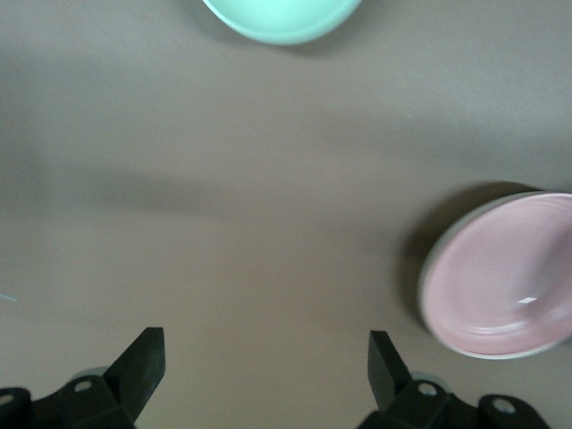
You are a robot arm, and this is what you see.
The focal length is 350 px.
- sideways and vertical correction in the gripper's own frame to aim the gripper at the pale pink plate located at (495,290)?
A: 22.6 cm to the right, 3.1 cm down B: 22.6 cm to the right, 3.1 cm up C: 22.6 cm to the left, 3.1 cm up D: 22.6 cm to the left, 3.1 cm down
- A
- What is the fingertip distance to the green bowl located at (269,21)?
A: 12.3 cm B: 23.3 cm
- B
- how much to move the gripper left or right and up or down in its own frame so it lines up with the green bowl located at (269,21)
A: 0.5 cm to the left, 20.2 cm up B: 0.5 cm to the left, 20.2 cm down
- A
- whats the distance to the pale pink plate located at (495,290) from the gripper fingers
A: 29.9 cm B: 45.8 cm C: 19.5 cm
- A
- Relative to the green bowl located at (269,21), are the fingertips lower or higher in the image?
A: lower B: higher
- A
